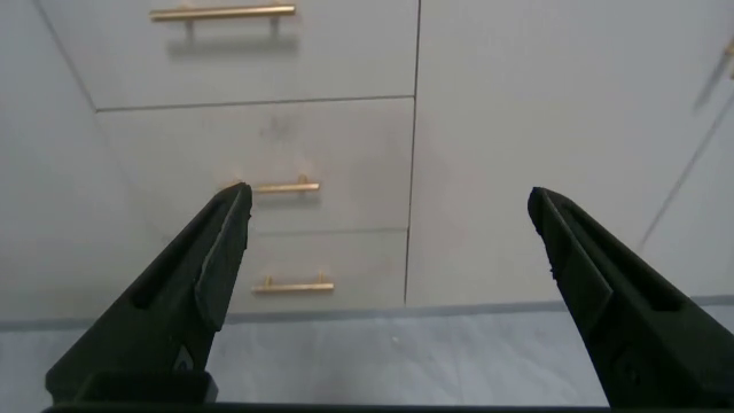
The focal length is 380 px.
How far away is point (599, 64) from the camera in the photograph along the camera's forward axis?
496 millimetres

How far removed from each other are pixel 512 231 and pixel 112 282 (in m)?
0.827

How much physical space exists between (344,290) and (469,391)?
1.075ft

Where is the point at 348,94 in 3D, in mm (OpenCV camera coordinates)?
(-21, -150, 514)

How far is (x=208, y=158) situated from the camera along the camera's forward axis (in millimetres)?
570

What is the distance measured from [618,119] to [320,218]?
1.615 ft

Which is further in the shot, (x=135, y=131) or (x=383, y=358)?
(x=383, y=358)

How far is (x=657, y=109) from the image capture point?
53.9 centimetres

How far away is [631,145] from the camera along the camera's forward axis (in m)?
0.583

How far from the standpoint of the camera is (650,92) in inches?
20.53

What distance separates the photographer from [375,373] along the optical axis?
773mm

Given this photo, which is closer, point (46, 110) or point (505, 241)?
point (46, 110)

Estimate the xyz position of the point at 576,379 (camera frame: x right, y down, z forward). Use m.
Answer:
(0.439, 0.361, 0.761)

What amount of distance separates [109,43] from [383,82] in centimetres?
33.9

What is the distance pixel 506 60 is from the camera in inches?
19.24

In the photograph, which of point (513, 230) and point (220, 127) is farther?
point (513, 230)

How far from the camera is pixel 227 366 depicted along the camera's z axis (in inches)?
31.23

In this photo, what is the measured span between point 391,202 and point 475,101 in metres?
0.214

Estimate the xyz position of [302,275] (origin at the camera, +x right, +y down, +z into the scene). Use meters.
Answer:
(-0.127, 0.149, 0.776)

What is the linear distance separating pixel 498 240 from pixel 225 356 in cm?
62.4

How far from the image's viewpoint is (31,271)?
761 mm
